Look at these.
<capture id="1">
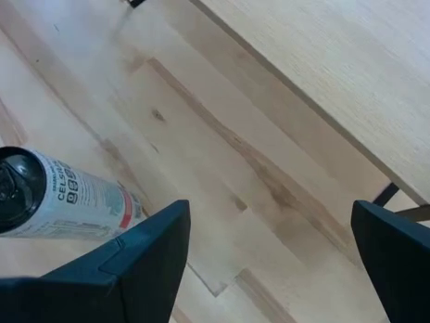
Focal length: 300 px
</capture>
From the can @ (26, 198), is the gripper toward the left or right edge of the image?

Right.

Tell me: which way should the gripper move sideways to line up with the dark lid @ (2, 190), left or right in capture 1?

Left.

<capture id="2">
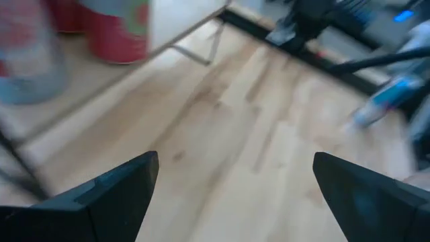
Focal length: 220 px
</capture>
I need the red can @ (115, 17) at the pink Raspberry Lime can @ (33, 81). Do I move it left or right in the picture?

Left.

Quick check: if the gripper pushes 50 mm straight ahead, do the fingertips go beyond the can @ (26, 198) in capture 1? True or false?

False.

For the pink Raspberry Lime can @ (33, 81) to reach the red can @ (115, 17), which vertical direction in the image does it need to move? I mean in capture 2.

Up.

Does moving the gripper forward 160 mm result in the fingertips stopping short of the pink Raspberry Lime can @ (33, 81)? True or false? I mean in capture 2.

False.

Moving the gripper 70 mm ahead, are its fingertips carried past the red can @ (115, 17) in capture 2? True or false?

False.

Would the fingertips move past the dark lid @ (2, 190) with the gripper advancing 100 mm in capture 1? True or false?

True.

